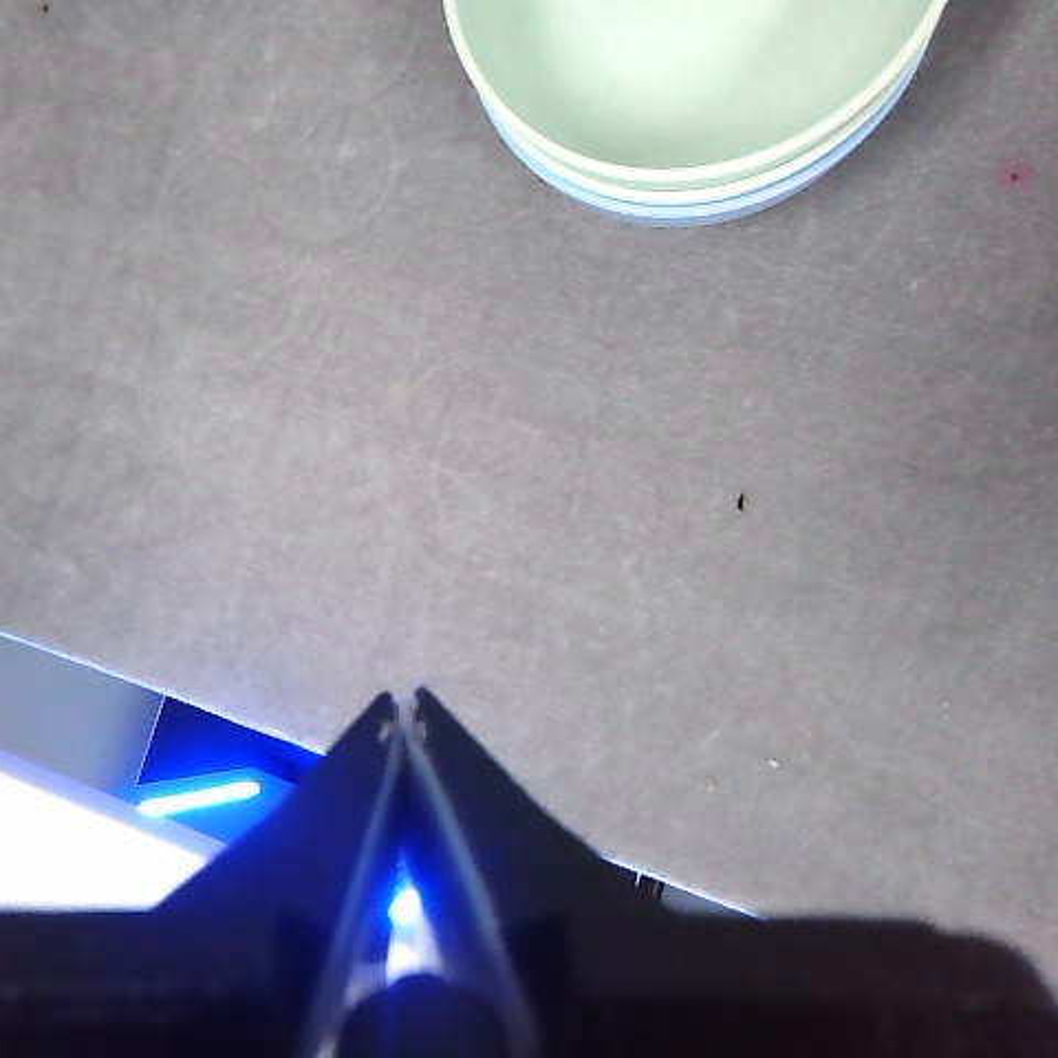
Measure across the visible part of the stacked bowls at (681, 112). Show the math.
Real size ≈ 11.2 cm
Opposite edges: (486, 112), (891, 112)
Size in pixels = 891 - 486 = 405 px
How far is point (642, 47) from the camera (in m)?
0.346
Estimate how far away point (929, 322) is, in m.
0.323
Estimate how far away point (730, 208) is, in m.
0.299
